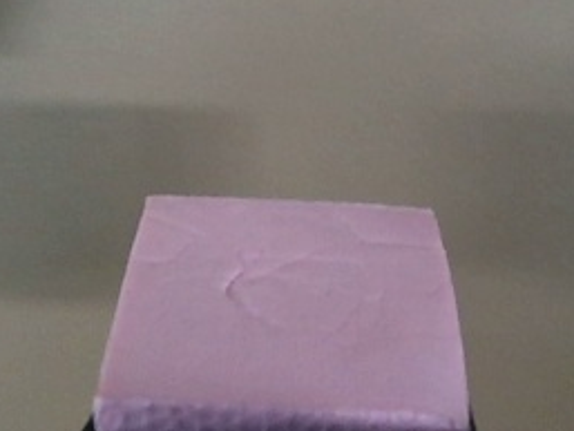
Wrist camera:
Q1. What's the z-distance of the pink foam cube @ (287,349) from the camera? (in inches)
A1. By my estimate, the pink foam cube @ (287,349) is 5.8 in from the camera.

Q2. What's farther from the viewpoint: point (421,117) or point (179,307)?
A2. In terms of distance to the camera, between point (421,117) and point (179,307) the larger belongs to point (421,117).

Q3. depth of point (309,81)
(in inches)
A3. Point (309,81) appears at a camera distance of 11.8 in.

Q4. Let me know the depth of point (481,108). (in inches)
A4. Looking through the camera, point (481,108) is about 11.9 in away.

